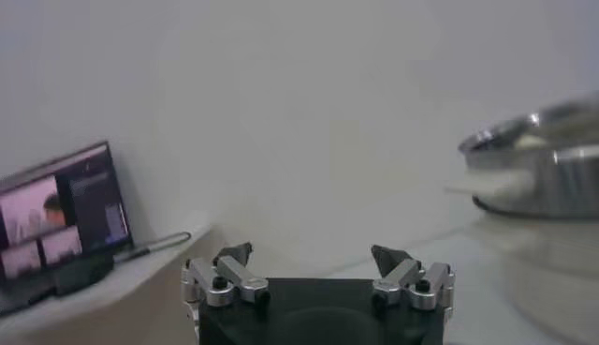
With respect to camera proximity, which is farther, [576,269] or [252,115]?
[252,115]

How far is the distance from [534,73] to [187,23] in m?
0.738

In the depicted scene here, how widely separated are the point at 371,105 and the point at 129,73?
55.1 centimetres

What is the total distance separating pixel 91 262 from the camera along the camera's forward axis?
470 mm

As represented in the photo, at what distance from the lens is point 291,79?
2.181 feet

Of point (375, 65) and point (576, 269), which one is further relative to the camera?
point (375, 65)

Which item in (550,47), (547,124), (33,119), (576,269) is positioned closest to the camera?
(576,269)

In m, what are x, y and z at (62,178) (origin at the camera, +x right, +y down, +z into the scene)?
(-0.549, 0.011, 0.701)

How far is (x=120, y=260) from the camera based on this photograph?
54.1 cm

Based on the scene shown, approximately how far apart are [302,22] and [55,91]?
0.604 meters

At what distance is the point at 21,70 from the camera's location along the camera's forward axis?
2.392ft

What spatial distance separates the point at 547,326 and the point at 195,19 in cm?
79.4

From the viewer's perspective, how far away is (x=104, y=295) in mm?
377

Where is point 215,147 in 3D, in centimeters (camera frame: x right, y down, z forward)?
(-19.2, -5.9, 69.4)

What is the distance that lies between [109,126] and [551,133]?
0.854 meters

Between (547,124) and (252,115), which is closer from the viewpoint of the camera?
(547,124)

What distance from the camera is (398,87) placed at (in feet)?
2.115

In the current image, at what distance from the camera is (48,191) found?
0.705m

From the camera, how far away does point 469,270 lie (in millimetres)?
508

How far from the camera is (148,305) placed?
0.749 m

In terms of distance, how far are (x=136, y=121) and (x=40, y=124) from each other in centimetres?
24.8

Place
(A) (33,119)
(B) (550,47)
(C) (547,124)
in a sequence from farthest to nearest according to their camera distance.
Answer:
1. (A) (33,119)
2. (B) (550,47)
3. (C) (547,124)

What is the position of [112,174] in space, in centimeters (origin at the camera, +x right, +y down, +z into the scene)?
(-42.2, 0.2, 68.5)
